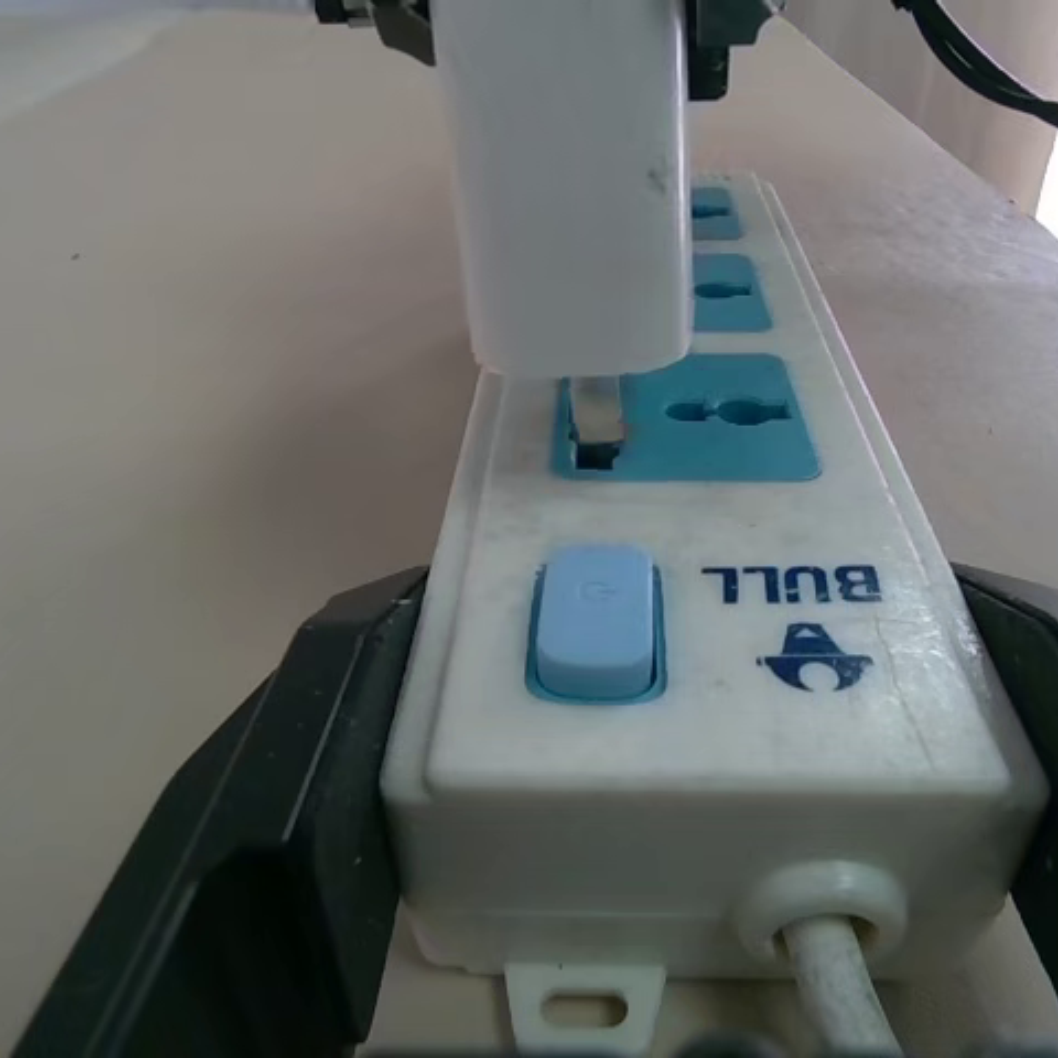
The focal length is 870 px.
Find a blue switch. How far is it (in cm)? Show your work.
Pixel: (594, 622)
Endpoints: (536, 622), (657, 622)
Span in pixels = 657 − 536 = 121 px
True span ≈ 1.1 cm
Depth = focal length × true span / span in pixels = 870 × 1.1 / 121 = 7.9 cm
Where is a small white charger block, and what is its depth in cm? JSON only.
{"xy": [829, 759], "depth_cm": 7.4}
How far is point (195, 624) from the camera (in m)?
0.126
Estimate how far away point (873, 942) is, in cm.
7.9
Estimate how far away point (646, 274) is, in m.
0.086
